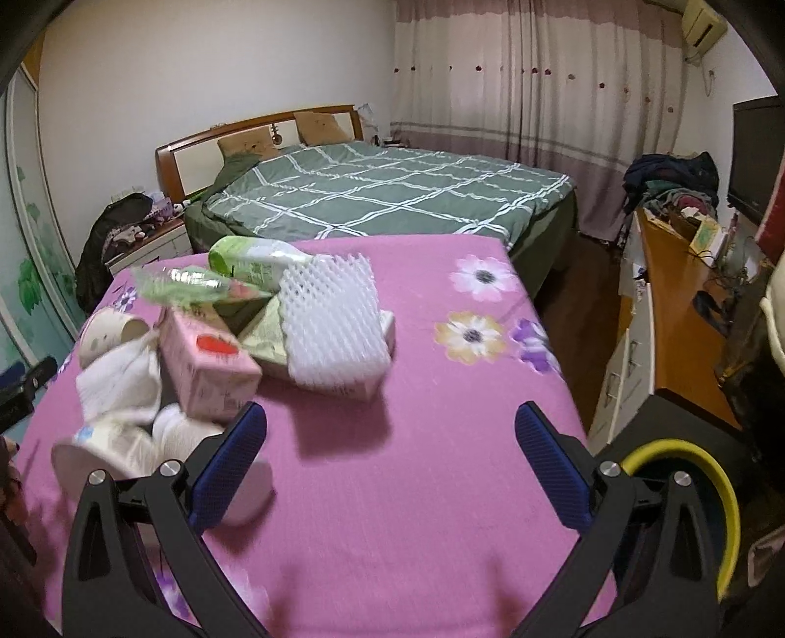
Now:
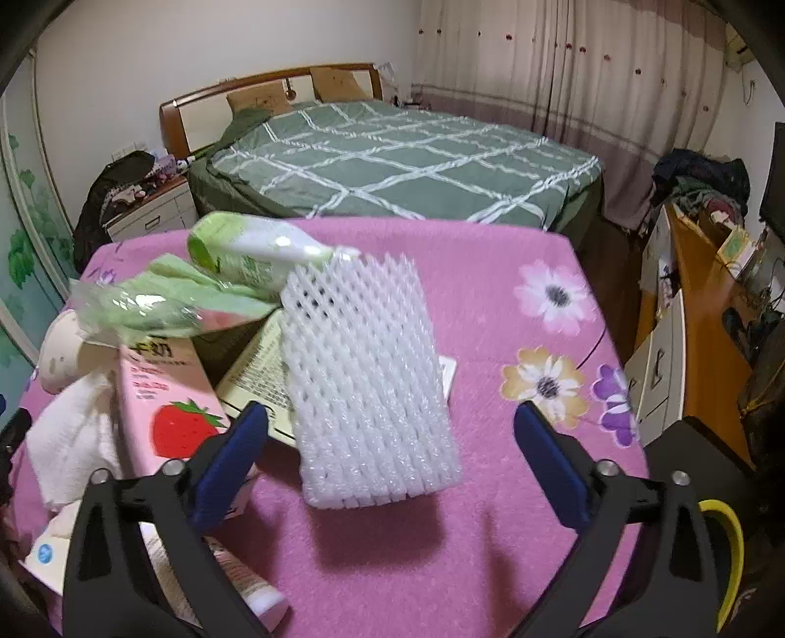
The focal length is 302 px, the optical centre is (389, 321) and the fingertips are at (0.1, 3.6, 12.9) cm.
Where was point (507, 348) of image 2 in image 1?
[440, 312]
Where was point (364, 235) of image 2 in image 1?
[335, 247]
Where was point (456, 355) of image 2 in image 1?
[396, 313]
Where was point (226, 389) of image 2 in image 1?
[243, 337]
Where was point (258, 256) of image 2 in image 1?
[262, 262]
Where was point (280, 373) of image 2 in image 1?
[278, 326]
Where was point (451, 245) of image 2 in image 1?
[400, 249]
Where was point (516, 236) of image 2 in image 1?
[454, 240]
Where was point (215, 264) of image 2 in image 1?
[229, 271]
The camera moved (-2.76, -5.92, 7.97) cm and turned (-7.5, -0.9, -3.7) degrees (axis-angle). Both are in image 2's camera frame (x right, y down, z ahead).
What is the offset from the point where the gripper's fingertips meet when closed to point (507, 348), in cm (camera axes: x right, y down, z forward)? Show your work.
Same point in image 1: (440, 312)
Lens distortion: small
Without the rotation = (440, 312) rotated by (7.5, 0.9, 3.7) degrees = (447, 276)
Parallax in y = 276 - 348 = -72 px
Pixels from centre = 276 - 321 = -45 px
Depth = (focal length × move down - pixels from centre × move ahead) / parallax = (302 × (-5.92) - (-45) × 7.97) / (-72) = (-1787.84 - (-358.65)) / (-72) = -1429.19 / (-72) = 19.8 cm
Right of the camera ≈ 8.3 cm
Down from the camera ≈ 1.9 cm
From the fingertips = (right, down, depth) - fingertips = (8.3, 1.9, 19.8) - (0.1, 3.6, 12.9) = (8.2, -1.7, 6.9) cm
If I closed now, would that point be between the fingertips? no
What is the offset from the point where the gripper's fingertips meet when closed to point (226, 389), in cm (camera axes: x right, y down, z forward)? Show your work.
Same point in image 1: (243, 337)
Lens distortion: too large to triangulate
Depth by eye ≈ 14.4 cm
Right of the camera ≈ -8.9 cm
Down from the camera ≈ 3.7 cm
From the fingertips = (right, down, depth) - fingertips = (-8.9, 3.7, 14.4) - (0.1, 3.6, 12.9) = (-9.0, 0.1, 1.5) cm
If I closed now, would that point be between the fingertips? no
